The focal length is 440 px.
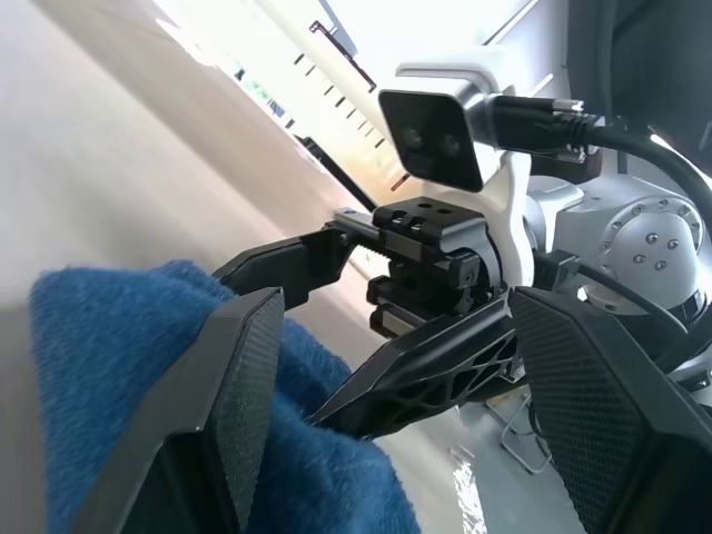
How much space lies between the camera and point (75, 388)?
0.080m

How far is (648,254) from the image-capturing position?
198mm

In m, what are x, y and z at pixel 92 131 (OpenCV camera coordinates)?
(-0.122, -0.064, 0.201)

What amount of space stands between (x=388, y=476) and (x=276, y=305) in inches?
1.80

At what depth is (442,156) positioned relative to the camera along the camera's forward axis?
0.145m

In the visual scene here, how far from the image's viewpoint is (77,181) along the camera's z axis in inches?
6.50

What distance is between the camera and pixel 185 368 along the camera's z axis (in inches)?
2.68

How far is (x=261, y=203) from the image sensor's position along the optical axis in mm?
305

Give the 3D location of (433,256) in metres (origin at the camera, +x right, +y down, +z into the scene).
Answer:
(0.026, -0.005, 0.151)

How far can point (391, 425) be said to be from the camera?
0.382ft

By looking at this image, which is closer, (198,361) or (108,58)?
(198,361)

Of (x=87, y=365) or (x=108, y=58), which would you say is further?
(x=108, y=58)

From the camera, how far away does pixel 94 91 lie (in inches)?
9.15

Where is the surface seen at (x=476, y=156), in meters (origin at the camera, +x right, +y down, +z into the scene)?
(0.037, -0.035, 0.136)

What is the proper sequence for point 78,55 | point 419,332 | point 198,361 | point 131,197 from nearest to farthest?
point 198,361 → point 419,332 → point 131,197 → point 78,55

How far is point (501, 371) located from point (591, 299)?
0.358ft

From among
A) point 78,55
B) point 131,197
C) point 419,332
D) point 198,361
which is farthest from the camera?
point 78,55

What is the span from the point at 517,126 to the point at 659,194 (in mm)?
118

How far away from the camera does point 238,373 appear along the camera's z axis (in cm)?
6.9

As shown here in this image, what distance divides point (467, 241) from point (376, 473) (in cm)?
8.7

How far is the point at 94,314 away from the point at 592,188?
8.28 inches

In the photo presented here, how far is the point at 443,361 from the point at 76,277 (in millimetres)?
92

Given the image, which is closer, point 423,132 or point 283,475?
point 283,475
